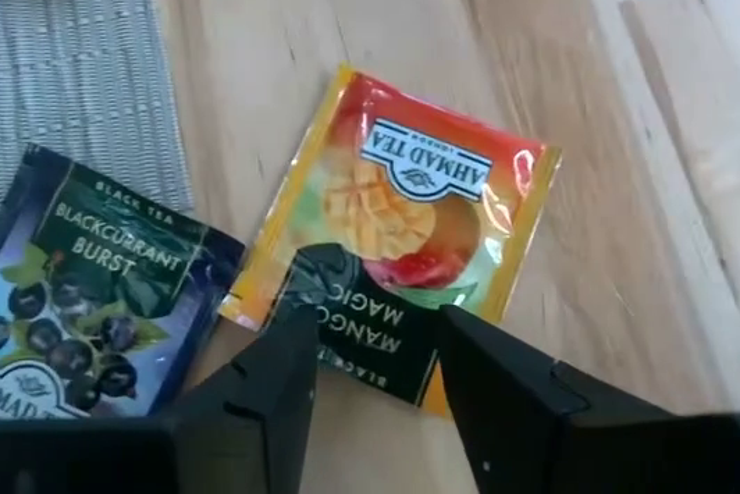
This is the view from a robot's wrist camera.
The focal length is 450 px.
**Question:** Viewing this photo upside down, on which side of the black blackcurrant sachet at pixel (71, 306) does the orange-yellow mango sachet at pixel (404, 244) appear: left or right?
**Answer:** left

**Question:** To drag a cursor across this photo from the black blackcurrant sachet at pixel (71, 306) to the orange-yellow mango sachet at pixel (404, 244), which way would you move the mouse, left or right?
**Answer:** right

